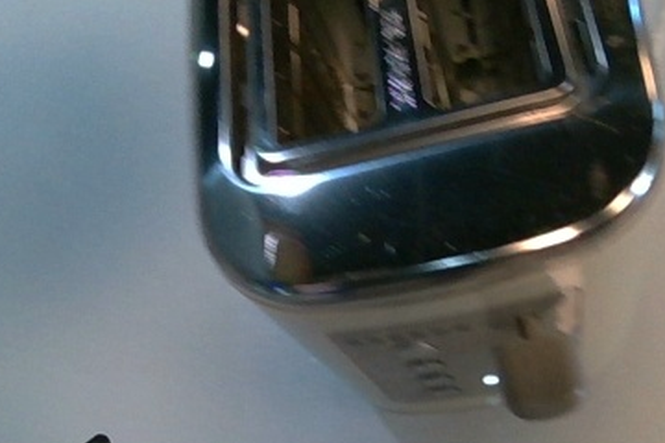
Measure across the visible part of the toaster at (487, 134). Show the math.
Actual size ≈ 15.5 cm
Opposite edges: (196, 134), (662, 134)
Size in pixels = 662 - 196 = 466 px
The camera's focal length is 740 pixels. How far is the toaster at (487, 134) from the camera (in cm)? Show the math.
Distance = focal length · actual size / size in pixels = 740 · 15.5 / 466 = 24.6 cm
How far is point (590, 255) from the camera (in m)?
0.221
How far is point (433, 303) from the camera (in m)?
0.232
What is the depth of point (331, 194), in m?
0.233
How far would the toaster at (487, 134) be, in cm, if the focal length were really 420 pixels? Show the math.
Distance = focal length · actual size / size in pixels = 420 · 15.5 / 466 = 14.0 cm
